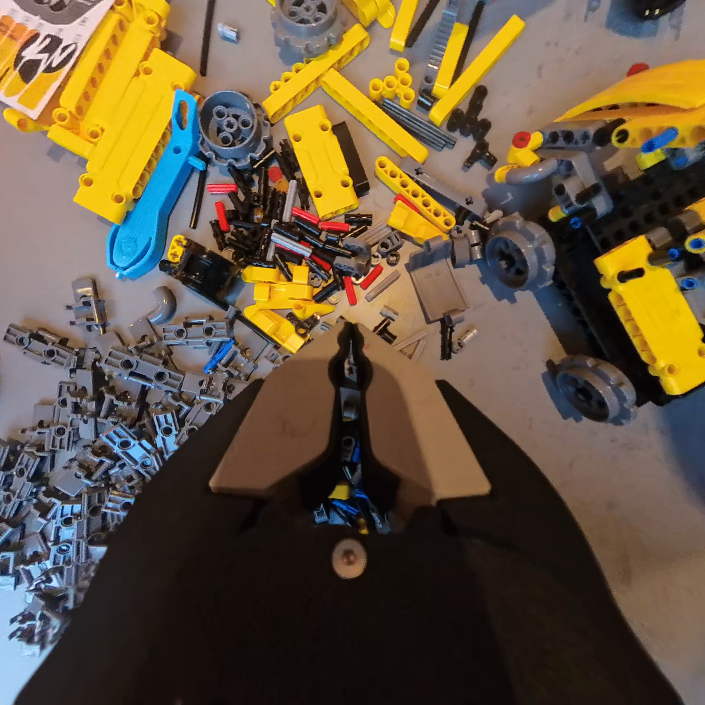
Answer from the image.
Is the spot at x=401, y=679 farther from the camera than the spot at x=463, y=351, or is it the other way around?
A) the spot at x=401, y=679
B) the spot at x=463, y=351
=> B)
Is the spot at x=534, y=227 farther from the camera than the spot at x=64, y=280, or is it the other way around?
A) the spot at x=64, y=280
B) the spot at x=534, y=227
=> A)
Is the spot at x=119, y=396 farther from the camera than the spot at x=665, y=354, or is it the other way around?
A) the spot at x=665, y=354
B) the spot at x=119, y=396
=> B)
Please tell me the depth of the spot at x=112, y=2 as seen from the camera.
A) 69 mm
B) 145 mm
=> B)
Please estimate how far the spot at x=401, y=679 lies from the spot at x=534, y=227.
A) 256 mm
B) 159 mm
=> B)
